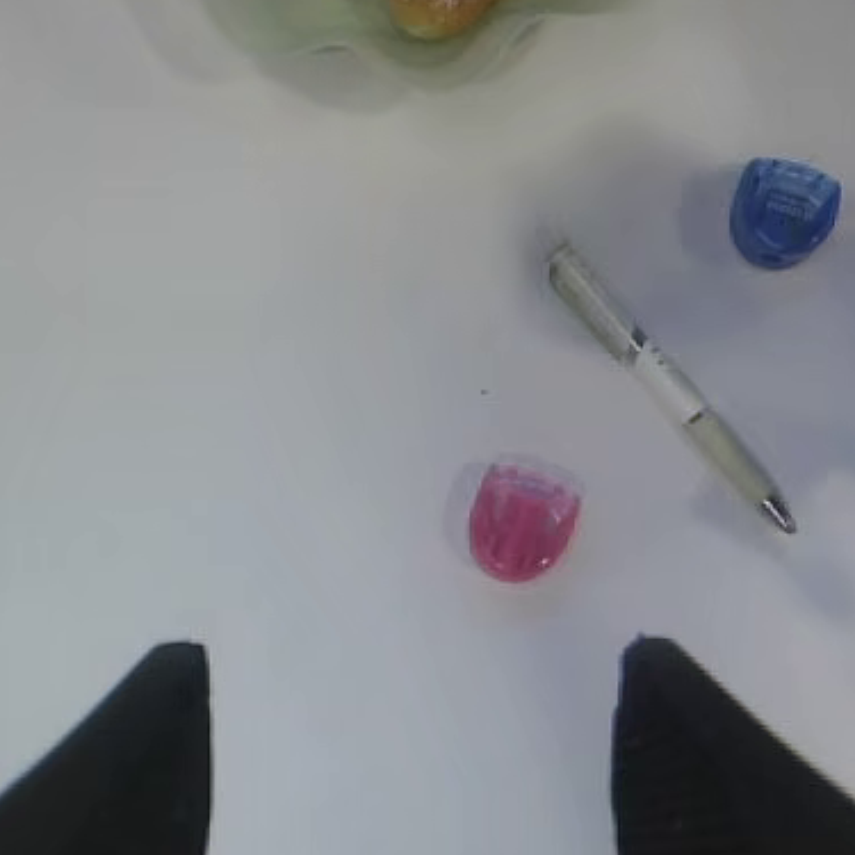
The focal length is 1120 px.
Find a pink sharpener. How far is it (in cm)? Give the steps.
Position in the image: (530, 502)
Opposite edges: (472, 506), (569, 539)
Size in the image = sqrt((569 - 472)**2 + (539 - 506)**2) = 102 px
Physical size ~ 3.7 cm
Depth = focal length * physical size / size in the image = 1120 * 3.7 / 102 = 40.6 cm
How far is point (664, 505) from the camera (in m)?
0.42
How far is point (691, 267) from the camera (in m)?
0.44
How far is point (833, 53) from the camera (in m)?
0.46
